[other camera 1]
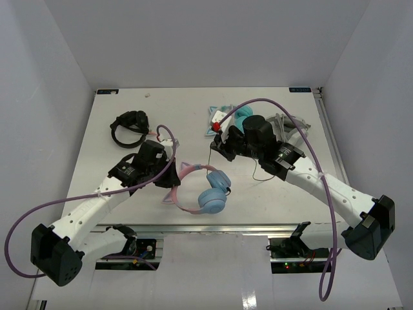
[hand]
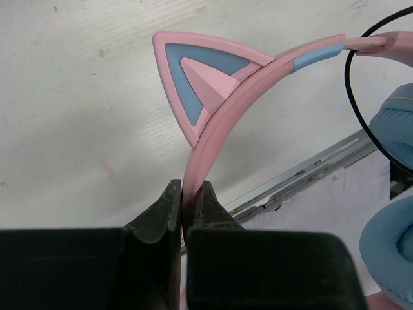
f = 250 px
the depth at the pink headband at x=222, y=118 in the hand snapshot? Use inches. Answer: Around 4.5 inches
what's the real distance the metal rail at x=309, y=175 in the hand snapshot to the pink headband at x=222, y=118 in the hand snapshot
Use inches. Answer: Around 10.8 inches
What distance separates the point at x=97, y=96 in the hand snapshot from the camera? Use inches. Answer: Around 9.0 inches
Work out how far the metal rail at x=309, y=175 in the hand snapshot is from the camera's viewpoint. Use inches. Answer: Around 13.7 inches
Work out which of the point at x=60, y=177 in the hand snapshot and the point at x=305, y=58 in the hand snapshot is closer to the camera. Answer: The point at x=305, y=58 in the hand snapshot
